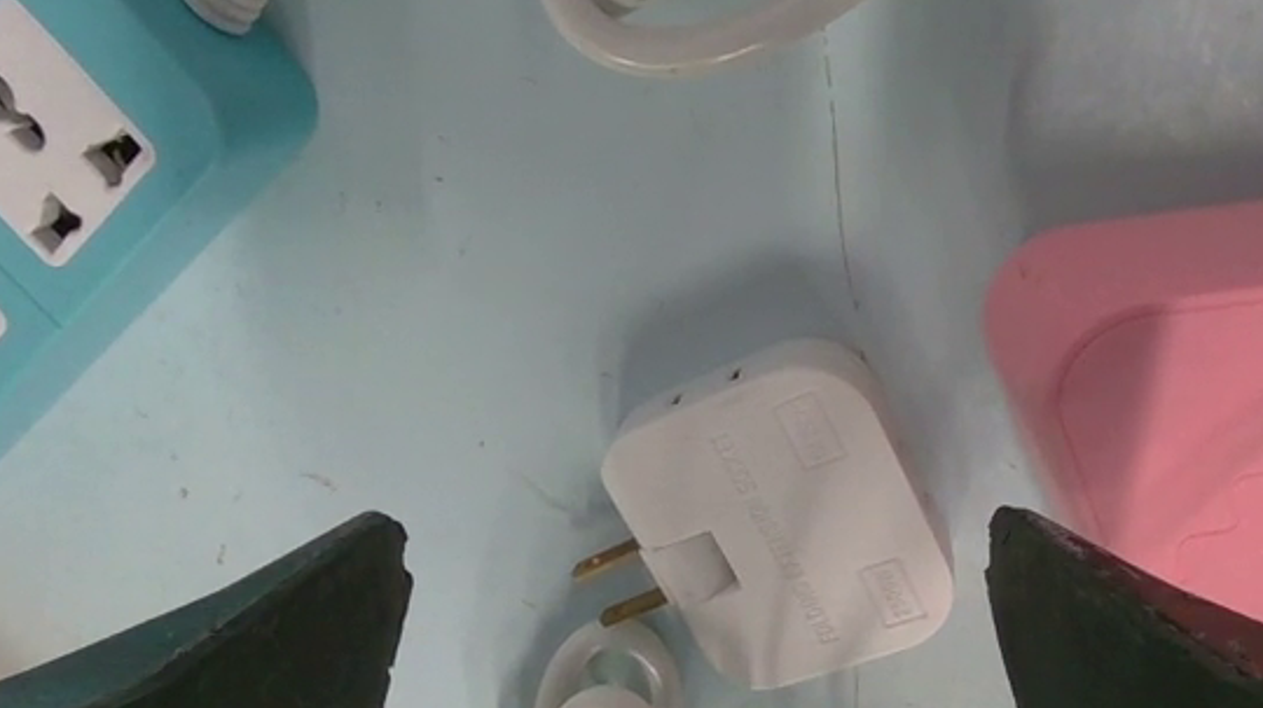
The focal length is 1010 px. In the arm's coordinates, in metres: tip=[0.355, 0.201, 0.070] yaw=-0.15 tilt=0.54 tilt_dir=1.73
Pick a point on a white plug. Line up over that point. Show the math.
White plug: pixel (754, 473)
Where the gripper would land: (735, 431)
Error right in the image ≈ 0.004 m
Error up in the image ≈ -0.008 m
Image right, in the arm's axes = (cos(yaw), sin(yaw)) = (cos(-0.15), sin(-0.15)) = (0.989, -0.149)
Image up, in the arm's axes = (-sin(yaw), cos(yaw)) = (0.149, 0.989)
Move = error right · image right + error up · image up = 0.004 · (0.989, -0.149) + (-0.008) · (0.149, 0.989) = (0.003, -0.009) m
Target = tip + move = (0.355, 0.201) + (0.003, -0.009) = (0.358, 0.192) m
Distance to move = √(0.003² + (-0.009)²) = 0.009 m
Lined up before the move (within 0.02 m)? 0.009 < 0.02, so yes
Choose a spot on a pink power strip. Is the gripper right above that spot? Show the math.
Pink power strip: pixel (1245, 346)
Where the gripper would land: (735, 431)
Error right in the image ≈ 0.074 m
Error up in the image ≈ 0.029 m
Image right, in the arm's axes = (cos(yaw), sin(yaw)) = (cos(-0.15), sin(-0.15)) = (0.989, -0.149)
Image up, in the arm's axes = (-sin(yaw), cos(yaw)) = (0.149, 0.989)
Move = error right · image right + error up · image up = 0.074 · (0.989, -0.149) + 0.029 · (0.149, 0.989) = (0.078, 0.018) m
Target = tip + move = (0.355, 0.201) + (0.078, 0.018) = (0.433, 0.219) m
Distance to move = √(0.078² + 0.018²) = 0.080 m
Lined up (within 0.02 m)? 0.080 ≥ 0.02, so no
